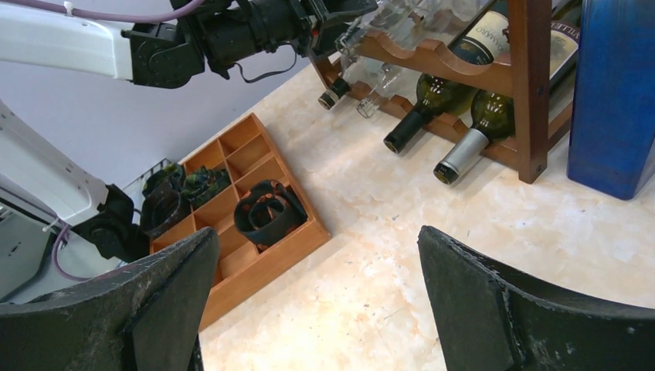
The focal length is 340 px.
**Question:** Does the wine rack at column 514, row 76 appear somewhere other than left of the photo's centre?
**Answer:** yes

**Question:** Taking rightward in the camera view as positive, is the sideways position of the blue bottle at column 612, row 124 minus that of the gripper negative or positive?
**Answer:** positive

